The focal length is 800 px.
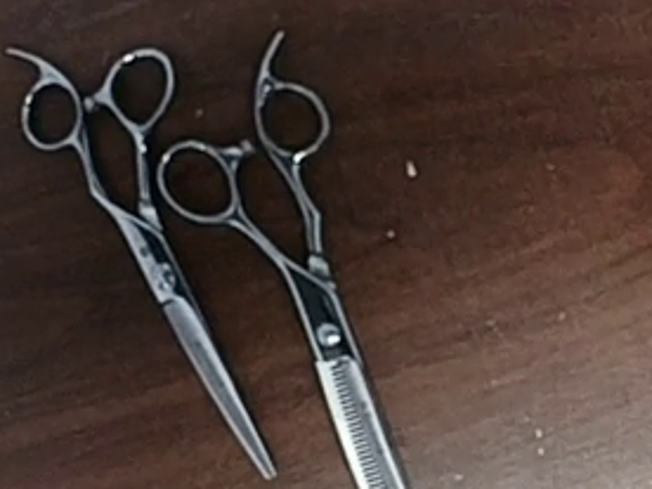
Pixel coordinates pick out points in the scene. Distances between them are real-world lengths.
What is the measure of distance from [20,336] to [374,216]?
12.5cm

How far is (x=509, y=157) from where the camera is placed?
251 mm

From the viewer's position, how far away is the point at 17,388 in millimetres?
253

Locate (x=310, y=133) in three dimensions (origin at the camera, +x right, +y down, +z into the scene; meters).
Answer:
(-0.005, -0.036, 0.254)

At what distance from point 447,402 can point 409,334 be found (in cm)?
2.5

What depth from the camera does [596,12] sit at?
0.831 ft

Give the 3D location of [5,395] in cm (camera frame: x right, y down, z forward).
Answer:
(-10.8, 5.3, 25.3)

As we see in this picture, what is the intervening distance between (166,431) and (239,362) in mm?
33

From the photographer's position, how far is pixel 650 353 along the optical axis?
243mm

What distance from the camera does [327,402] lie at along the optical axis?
9.74 inches

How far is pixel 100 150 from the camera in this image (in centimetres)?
25.7

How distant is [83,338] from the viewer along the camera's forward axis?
9.96 inches

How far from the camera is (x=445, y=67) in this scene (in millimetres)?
254

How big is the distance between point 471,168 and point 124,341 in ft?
0.41

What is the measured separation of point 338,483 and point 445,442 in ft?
0.12

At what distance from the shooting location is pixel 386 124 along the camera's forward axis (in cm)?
25.4

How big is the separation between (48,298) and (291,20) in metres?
0.12

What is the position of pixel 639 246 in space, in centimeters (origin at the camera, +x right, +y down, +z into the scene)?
(10.2, 0.2, 24.7)
